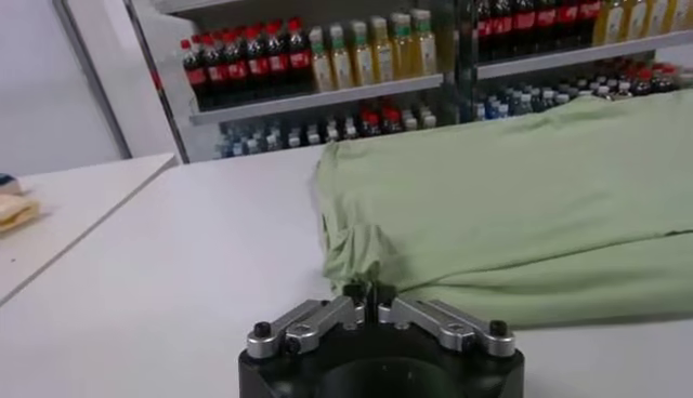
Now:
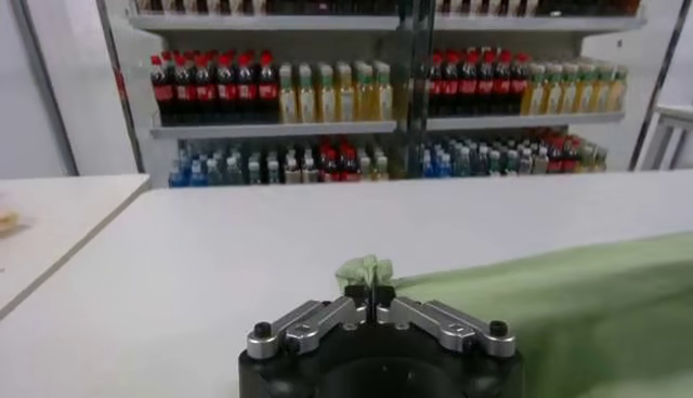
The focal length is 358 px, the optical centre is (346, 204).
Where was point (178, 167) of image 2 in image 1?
[220, 151]
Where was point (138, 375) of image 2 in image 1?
[118, 380]
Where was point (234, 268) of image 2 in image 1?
[249, 241]
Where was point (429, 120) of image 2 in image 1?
[480, 68]
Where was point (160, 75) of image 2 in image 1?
[191, 58]
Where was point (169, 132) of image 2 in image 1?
[207, 117]
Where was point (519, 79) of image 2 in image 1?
[588, 2]
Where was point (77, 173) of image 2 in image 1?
hidden
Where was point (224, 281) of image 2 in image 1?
[236, 257]
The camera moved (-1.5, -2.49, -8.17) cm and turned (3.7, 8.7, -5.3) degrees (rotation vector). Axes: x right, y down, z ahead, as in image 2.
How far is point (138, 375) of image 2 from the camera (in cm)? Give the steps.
Match in image 1: (118, 380)
Lens distortion: small
Without the rotation = (118, 380) rotated by (-3.7, -8.7, 5.3) degrees = (2, 406)
Shift in x = 2 - 138 = -136 px
Pixels from centre = 2 - 346 = -344 px
Depth = (focal length * move right - pixels from centre * move ahead) / shift = (358 * (-1.5) - (-344) * (-8.17)) / (-136) = (-537 - 2810.48) / (-136) = -3347.48 / (-136) = 24.6 cm
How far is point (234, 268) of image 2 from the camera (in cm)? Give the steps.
Match in image 1: (249, 241)
Lens distortion: small
Without the rotation = (249, 241) rotated by (-3.7, -8.7, 5.3) degrees = (182, 255)
Shift in x = 182 - 234 = -52 px
Pixels from centre = 182 - 346 = -164 px
Depth = (focal length * move right - pixels from centre * move ahead) / shift = (358 * (-1.5) - (-164) * (-8.17)) / (-52) = (-537 - 1339.88) / (-52) = -1876.88 / (-52) = 36.1 cm
